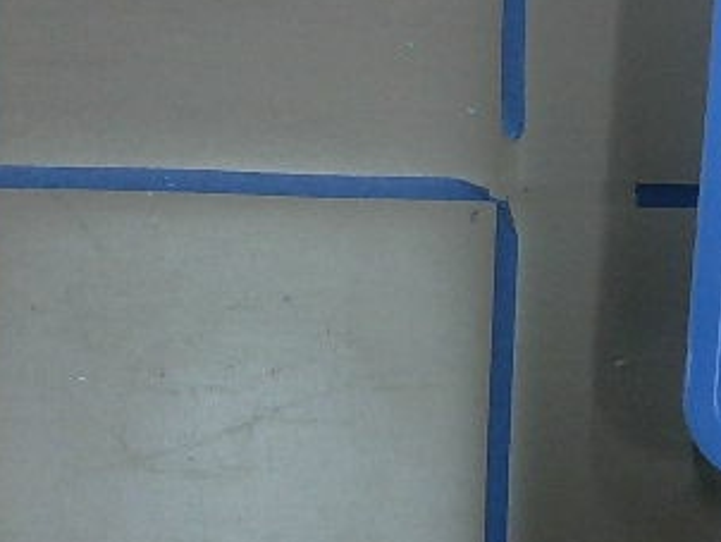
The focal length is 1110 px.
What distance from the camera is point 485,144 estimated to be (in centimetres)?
48.2

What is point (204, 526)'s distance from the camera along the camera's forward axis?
50.6 centimetres

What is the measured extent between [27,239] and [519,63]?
0.231 metres

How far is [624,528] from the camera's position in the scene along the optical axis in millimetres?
486

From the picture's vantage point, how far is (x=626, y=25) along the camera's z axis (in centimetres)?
47.2

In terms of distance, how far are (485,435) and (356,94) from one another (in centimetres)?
16.1

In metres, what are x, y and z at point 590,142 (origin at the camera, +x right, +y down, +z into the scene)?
(0.101, -0.057, 0.477)

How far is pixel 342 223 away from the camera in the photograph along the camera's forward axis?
0.492 metres

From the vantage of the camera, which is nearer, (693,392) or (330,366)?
(693,392)

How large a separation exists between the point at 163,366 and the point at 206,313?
0.030 metres

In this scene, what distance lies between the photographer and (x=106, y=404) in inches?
20.00

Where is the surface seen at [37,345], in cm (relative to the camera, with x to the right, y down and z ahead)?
(-14.3, 3.3, 51.0)

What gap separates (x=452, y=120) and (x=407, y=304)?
83 mm

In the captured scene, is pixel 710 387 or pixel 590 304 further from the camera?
pixel 590 304

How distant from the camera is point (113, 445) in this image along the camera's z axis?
0.509 meters

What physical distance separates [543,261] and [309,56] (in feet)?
0.448

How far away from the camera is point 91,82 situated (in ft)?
1.642

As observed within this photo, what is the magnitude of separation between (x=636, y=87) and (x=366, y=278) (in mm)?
145

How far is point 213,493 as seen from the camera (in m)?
0.505

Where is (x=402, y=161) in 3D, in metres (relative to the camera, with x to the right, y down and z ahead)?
(0.019, -0.048, 0.487)

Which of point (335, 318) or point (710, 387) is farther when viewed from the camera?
point (335, 318)
